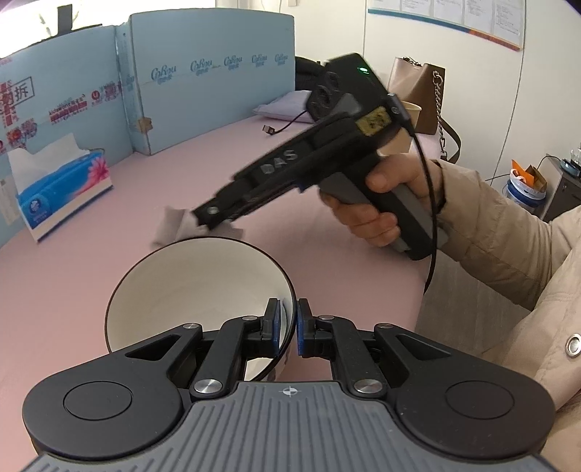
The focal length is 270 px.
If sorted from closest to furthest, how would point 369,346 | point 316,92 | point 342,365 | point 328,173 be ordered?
point 342,365 → point 369,346 → point 328,173 → point 316,92

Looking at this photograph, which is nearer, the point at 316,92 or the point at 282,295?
the point at 282,295

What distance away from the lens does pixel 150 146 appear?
0.441 m

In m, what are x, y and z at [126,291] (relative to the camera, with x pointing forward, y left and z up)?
(0.148, 0.103, -0.030)

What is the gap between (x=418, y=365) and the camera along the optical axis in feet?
0.210

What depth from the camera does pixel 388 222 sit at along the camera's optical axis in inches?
8.15

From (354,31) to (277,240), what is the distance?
2135 millimetres

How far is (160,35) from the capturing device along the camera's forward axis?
33.4 cm

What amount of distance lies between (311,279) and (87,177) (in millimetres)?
348

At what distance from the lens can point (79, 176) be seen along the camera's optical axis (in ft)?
0.970

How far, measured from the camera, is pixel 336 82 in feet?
0.626

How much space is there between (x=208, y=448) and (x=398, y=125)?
0.687ft

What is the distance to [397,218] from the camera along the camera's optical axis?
0.693 ft

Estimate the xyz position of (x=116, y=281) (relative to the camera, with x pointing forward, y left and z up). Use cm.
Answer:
(22.1, 16.5, -3.7)

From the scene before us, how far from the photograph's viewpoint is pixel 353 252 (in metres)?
0.257

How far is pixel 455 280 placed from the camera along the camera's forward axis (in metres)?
1.154

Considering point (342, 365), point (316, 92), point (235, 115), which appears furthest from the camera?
point (235, 115)

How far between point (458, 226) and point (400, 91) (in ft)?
1.756

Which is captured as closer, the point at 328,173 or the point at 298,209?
the point at 328,173

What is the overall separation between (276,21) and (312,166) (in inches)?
25.08

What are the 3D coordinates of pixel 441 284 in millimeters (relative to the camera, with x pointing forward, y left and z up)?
(1144, -729, -193)

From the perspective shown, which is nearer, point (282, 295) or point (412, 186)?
point (282, 295)

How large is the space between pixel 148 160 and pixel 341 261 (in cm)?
39.8
